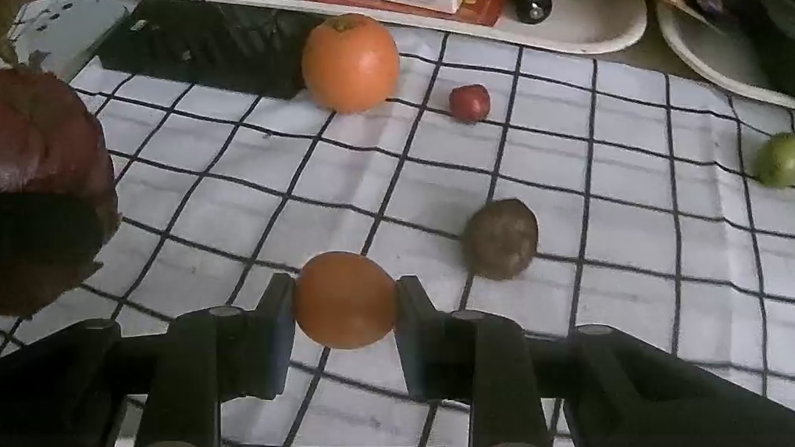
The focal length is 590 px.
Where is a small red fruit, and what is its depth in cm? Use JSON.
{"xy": [468, 102], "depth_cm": 29.5}
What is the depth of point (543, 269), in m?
0.237
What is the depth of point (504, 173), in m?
0.276
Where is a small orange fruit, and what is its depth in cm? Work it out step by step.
Location: (345, 300)
Edge pixels: (344, 252), (344, 350)
Apparent span = 350 - 252 = 98 px
Real span ≈ 2.4 cm
Depth = focal length · real span / apparent span = 590 · 2.4 / 98 = 14.4 cm
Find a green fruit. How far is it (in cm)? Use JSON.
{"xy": [780, 159], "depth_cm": 24.2}
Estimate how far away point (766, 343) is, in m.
0.195
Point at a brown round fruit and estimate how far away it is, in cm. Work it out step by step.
Location: (501, 239)
Edge pixels: (493, 200), (506, 279)
Apparent span = √((506 - 493)² + (279 - 200)²) = 80 px
Real span ≈ 3.3 cm
Depth = focal length · real span / apparent span = 590 · 3.3 / 80 = 24.3 cm
